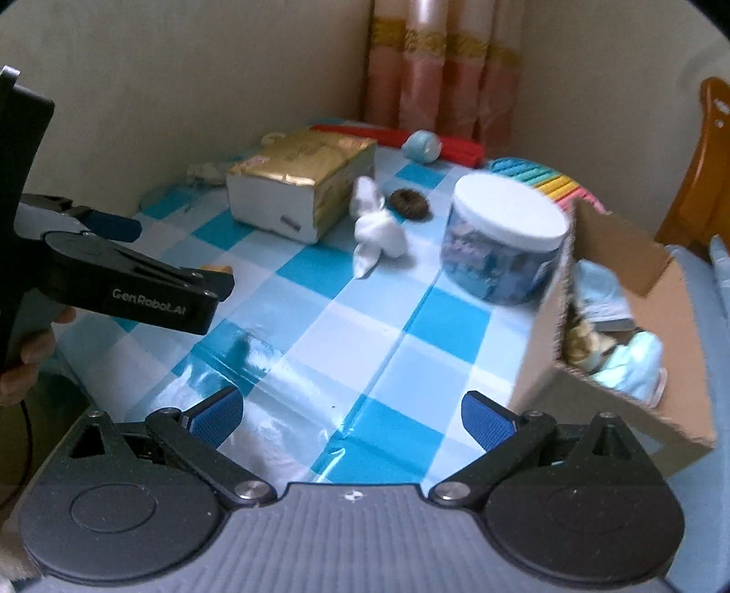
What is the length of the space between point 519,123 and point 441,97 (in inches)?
21.02

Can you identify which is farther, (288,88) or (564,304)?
(288,88)

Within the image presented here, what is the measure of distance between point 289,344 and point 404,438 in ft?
0.306

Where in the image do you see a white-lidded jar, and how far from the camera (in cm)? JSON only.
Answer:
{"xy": [507, 242], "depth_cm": 21.4}

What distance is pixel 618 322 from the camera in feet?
0.688

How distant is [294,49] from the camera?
0.401 meters

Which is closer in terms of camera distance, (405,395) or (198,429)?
(198,429)

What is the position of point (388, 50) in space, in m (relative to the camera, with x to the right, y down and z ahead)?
(0.065, -0.520, 0.527)

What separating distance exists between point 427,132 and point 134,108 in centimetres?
36.3

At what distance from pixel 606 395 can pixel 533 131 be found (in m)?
1.094

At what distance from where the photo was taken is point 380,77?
1.890ft

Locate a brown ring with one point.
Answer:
[409, 201]

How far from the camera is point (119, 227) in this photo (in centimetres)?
20.0

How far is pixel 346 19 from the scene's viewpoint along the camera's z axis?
17.81 inches

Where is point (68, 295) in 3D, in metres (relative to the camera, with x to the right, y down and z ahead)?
(-0.109, -0.006, 0.095)

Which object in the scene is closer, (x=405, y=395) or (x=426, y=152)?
(x=405, y=395)

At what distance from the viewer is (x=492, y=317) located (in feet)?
0.801

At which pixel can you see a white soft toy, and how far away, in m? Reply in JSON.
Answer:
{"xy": [377, 228], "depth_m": 0.256}

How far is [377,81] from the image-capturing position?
58.7cm

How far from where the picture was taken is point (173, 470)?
6.1 centimetres

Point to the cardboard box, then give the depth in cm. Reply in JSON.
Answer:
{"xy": [625, 319], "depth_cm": 21.0}

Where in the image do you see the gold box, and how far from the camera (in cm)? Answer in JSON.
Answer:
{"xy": [301, 176], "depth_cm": 25.3}
